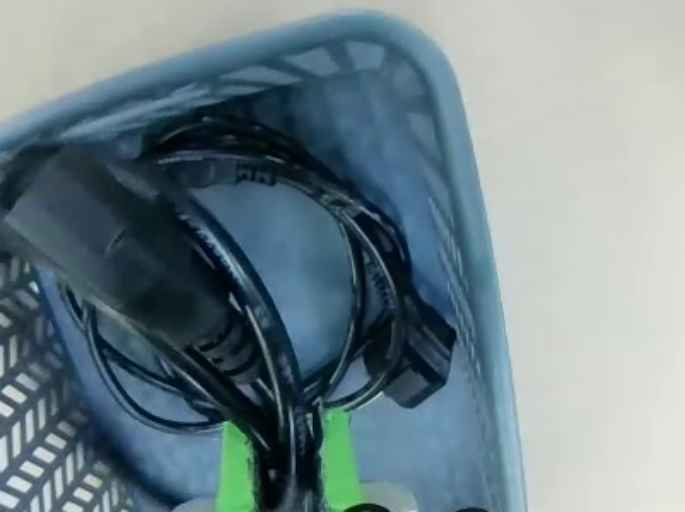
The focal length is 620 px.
The spot at x=316, y=215 has a depth from the camera of 280 mm.
The spot at x=579, y=48 has a depth from the camera of 251 mm.
The spot at x=74, y=53 has a depth from the camera of 267 mm.
The spot at x=260, y=145 has a depth from the camera of 260 mm.
The spot at x=0, y=110 has a depth from the camera of 278 mm.
